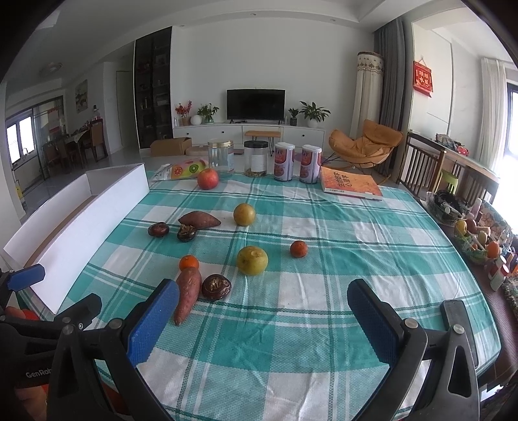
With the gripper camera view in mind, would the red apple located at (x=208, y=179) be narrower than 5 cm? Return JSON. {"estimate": false}
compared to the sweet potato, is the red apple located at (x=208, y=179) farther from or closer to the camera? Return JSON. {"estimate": "farther"}
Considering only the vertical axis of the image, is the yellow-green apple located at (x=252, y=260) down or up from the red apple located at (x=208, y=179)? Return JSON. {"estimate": "down"}
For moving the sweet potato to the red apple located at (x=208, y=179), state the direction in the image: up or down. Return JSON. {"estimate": "up"}
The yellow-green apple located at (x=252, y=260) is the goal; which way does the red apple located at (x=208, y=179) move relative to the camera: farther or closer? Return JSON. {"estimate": "closer"}
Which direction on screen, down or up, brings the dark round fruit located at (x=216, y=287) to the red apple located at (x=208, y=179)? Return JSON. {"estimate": "up"}
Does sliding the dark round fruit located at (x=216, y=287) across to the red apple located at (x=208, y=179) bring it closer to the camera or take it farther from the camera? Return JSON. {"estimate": "farther"}
